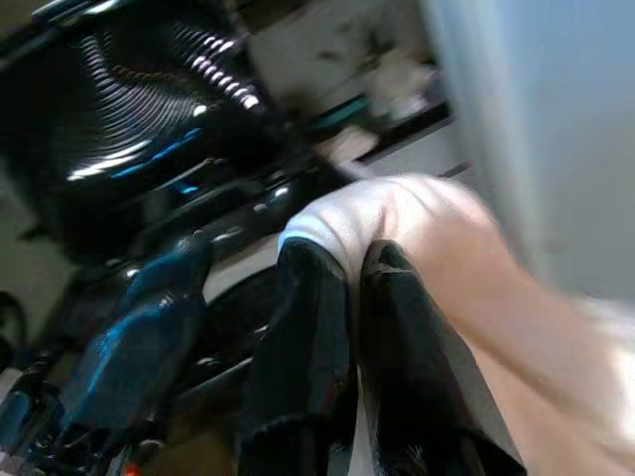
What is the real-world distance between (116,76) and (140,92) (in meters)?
0.043

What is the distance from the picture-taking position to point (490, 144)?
1.129 feet

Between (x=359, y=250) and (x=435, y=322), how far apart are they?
0.026m

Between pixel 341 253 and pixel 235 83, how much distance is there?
0.665 m

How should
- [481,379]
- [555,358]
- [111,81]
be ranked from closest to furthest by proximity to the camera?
[481,379] < [555,358] < [111,81]

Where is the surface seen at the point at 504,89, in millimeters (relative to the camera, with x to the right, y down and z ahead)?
(147, -113, 313)

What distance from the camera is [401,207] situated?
0.350ft

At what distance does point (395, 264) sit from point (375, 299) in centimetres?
1.1

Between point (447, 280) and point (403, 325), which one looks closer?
point (403, 325)

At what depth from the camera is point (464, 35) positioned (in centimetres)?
32.2

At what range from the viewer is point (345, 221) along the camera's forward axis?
0.092 metres

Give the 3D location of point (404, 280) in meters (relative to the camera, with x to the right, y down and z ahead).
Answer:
(0.016, 0.009, 0.074)

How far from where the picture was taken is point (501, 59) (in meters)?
0.305

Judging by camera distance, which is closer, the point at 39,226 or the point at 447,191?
the point at 447,191

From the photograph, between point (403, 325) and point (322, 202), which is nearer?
point (403, 325)

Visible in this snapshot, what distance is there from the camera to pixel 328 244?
0.277ft

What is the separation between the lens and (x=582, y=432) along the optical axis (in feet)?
0.310

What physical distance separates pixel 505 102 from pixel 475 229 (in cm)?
24.9

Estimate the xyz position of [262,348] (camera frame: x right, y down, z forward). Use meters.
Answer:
(-0.009, 0.018, 0.064)

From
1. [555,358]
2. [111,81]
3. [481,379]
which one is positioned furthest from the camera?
[111,81]

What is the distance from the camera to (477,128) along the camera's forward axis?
13.77 inches

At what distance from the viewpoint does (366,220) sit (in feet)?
0.314
